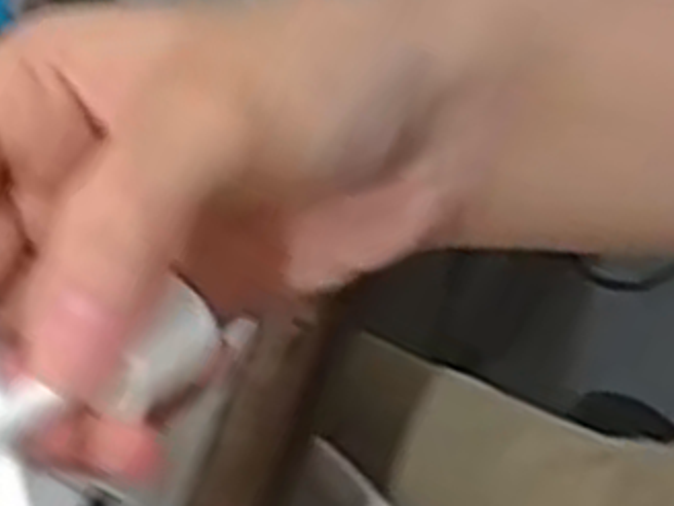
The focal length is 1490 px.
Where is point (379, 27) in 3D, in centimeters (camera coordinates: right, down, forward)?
(0.7, -4.0, 27.1)

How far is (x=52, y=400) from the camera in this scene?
23.3 centimetres

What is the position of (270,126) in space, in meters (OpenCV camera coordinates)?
(-0.011, -0.021, 0.252)

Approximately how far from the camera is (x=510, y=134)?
0.963 ft

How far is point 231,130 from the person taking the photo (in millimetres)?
245

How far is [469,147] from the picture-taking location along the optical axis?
28.9 centimetres

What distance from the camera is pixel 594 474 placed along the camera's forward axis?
60.5 centimetres

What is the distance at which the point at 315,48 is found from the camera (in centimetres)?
25.9

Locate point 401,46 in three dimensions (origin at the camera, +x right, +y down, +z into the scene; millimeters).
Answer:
(12, -37, 273)

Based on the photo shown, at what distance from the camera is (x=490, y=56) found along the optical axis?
0.286 metres

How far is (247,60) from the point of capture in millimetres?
250

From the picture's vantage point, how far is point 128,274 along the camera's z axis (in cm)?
22.8
